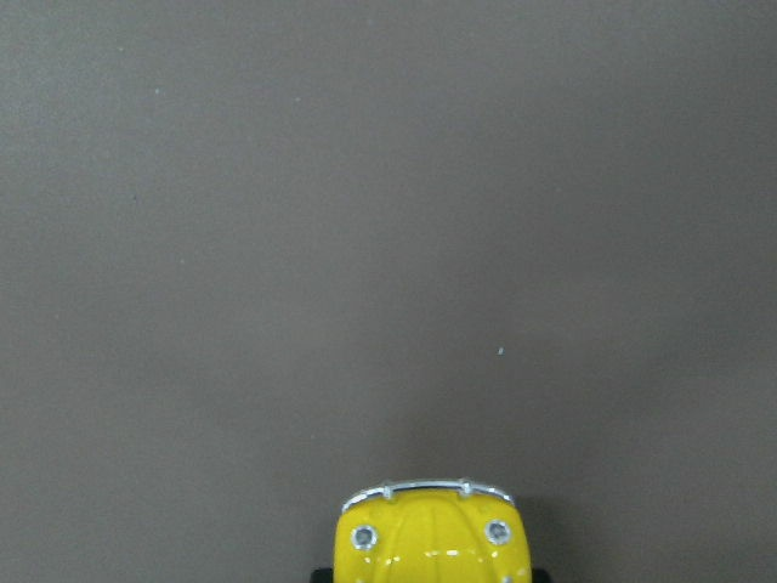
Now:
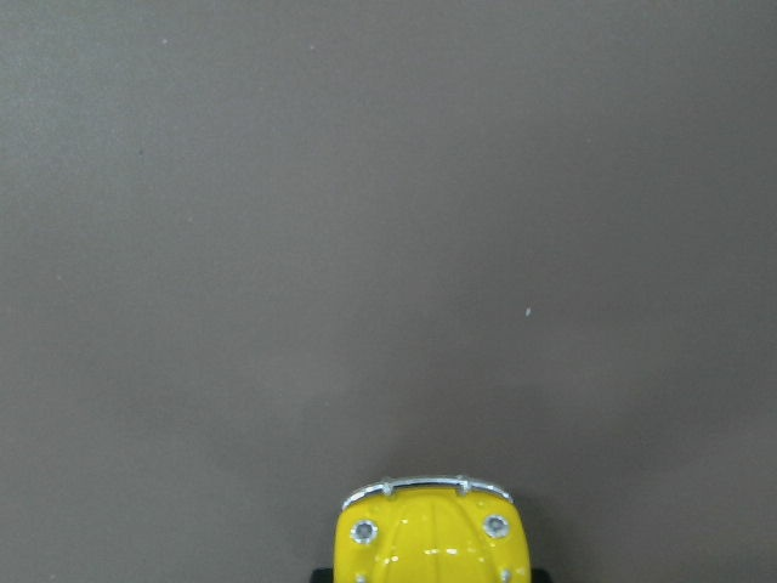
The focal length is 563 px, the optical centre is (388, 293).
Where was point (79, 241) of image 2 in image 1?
[104, 293]
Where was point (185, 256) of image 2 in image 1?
[205, 309]
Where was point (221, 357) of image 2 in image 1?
[240, 405]
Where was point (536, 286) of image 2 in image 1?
[542, 338]
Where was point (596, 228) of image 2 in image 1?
[600, 283]
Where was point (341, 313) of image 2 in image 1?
[356, 364]
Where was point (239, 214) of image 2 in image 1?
[258, 268]
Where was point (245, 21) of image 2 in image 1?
[263, 82]
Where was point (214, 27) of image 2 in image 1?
[233, 88]
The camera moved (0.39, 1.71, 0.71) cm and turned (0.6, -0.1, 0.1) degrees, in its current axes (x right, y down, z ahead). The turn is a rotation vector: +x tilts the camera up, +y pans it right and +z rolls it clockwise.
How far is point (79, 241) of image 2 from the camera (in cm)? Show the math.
Same point in image 1: (104, 293)
Lens distortion: small
Without the rotation = (104, 293) rotated by (-0.6, 0.1, -0.1) degrees = (105, 299)
Parallax in y = 299 − 241 = 58 px
Pixels from centre = 299 − 293 = 6 px
Depth = (focal length × move down − pixels from centre × move ahead) ÷ parallax = (563 × 1.71 − 6 × 0.71) ÷ 58 = (962.73 − 4.26) ÷ 58 = 958.47 ÷ 58 = 16.5 cm
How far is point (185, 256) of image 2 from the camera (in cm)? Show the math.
Same point in image 1: (205, 309)
Lens distortion: small
Without the rotation = (205, 309) rotated by (-0.6, 0.1, -0.1) degrees = (206, 315)
Parallax in y = 315 − 256 = 59 px
Pixels from centre = 315 − 293 = 22 px
Depth = (focal length × move down − pixels from centre × move ahead) ÷ parallax = (563 × 1.71 − 22 × 0.71) ÷ 59 = (962.73 − 15.62) ÷ 59 = 947.11 ÷ 59 = 16.1 cm
